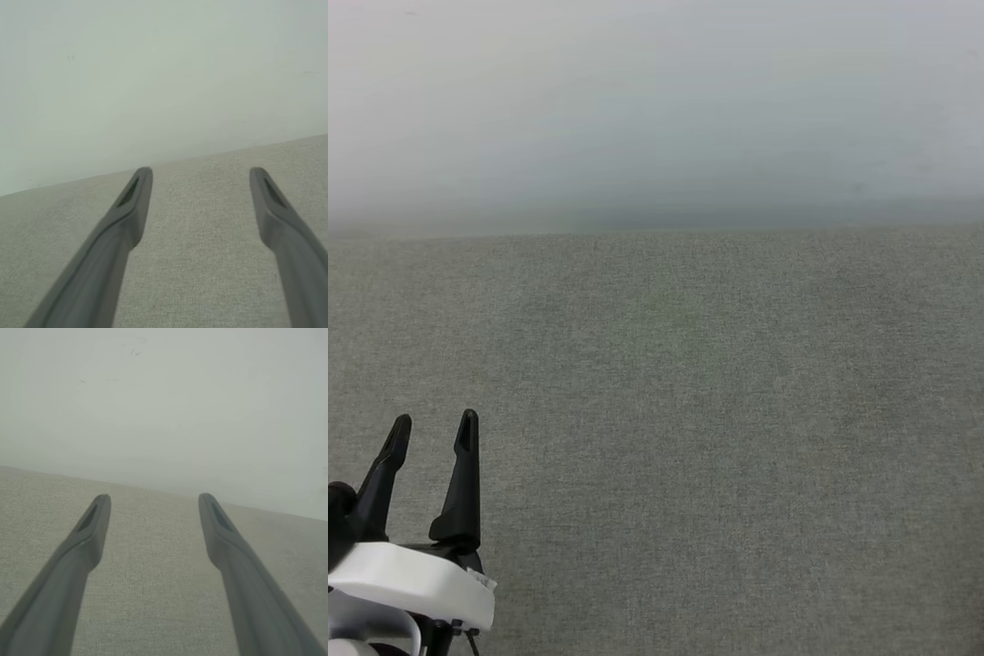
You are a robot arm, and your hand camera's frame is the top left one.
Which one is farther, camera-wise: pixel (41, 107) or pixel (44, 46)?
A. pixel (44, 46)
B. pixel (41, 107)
B
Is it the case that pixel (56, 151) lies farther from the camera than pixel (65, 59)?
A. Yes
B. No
A
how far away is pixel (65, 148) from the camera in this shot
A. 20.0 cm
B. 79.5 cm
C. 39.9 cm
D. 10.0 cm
B
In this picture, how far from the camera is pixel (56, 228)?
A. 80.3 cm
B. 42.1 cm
B
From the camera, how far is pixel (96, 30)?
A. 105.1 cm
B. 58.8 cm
B
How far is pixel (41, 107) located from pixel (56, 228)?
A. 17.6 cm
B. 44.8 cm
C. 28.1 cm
B
